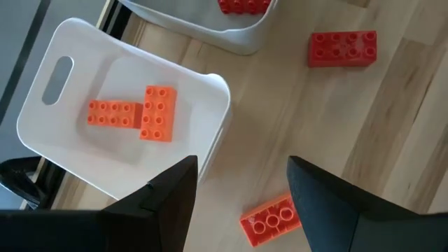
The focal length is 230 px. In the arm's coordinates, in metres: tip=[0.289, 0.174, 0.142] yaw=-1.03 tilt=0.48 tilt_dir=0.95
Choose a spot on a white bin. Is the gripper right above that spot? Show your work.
White bin: pixel (66, 168)
Spot straight below the gripper: (262, 156)
Error right in the picture ≈ -0.181 m
Error up in the picture ≈ -0.009 m
Picture right, in the arm's axes = (cos(yaw), sin(yaw)) = (cos(-1.03), sin(-1.03)) = (0.515, -0.857)
Picture up, in the arm's axes = (-sin(yaw), cos(yaw)) = (0.857, 0.515)
Move = error right × picture right + error up × picture up = -0.181 × (0.515, -0.857) + (-0.009) × (0.857, 0.515) = (-0.101, 0.150) m
New position = tip + move = (0.289, 0.174) + (-0.101, 0.150) = (0.188, 0.324) m
Distance to move = √((-0.101)² + 0.150²) = 0.181 m
Lined up (within 0.02 m)? 0.181 ≥ 0.02, so no
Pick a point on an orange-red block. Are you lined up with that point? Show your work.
Orange-red block: pixel (271, 220)
Spot straight below the gripper: (262, 156)
Error right in the picture ≈ 0.009 m
Error up in the picture ≈ -0.066 m
Picture right, in the arm's axes = (cos(yaw), sin(yaw)) = (cos(-1.03), sin(-1.03)) = (0.515, -0.857)
Picture up, in the arm's axes = (-sin(yaw), cos(yaw)) = (0.857, 0.515)
Move = error right × picture right + error up × picture up = 0.009 × (0.515, -0.857) + (-0.066) × (0.857, 0.515) = (-0.052, -0.042) m
New position = tip + move = (0.289, 0.174) + (-0.052, -0.042) = (0.237, 0.132) m
Distance to move = √((-0.052)² + (-0.042)²) = 0.067 m
Lined up (within 0.02 m)? 0.067 ≥ 0.02, so no
